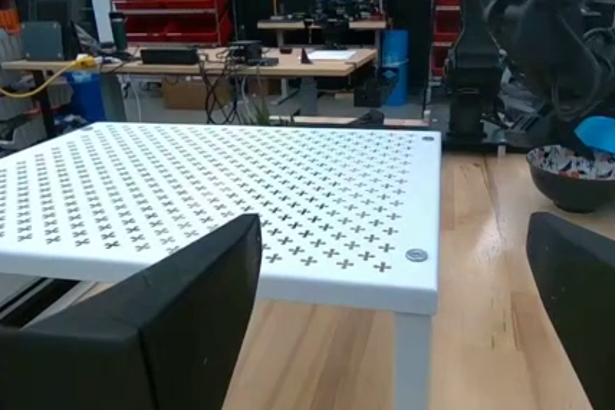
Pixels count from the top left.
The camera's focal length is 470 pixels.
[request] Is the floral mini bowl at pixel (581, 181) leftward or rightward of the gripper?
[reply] right
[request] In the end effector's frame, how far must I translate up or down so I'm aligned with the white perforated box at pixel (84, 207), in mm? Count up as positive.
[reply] -59
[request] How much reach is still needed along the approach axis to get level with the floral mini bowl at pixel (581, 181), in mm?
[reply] 360
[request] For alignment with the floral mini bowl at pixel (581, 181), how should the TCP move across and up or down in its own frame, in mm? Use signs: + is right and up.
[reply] 227, -138
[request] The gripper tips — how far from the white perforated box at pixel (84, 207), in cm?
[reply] 21.9
